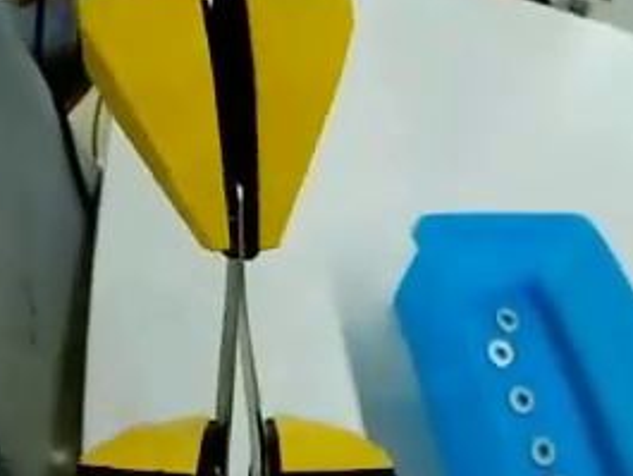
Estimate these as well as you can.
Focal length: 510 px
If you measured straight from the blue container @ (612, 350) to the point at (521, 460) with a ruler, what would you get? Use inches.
It comes to 3.0 in.

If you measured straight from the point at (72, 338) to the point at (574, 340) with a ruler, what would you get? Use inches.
It comes to 10.4 in.

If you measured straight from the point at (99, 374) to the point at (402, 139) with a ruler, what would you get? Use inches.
It comes to 10.4 in.

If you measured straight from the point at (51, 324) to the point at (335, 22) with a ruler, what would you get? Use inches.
It comes to 7.5 in.

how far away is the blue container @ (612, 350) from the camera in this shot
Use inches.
Approximately 9.1 in.

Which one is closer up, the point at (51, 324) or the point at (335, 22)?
That's the point at (335, 22).

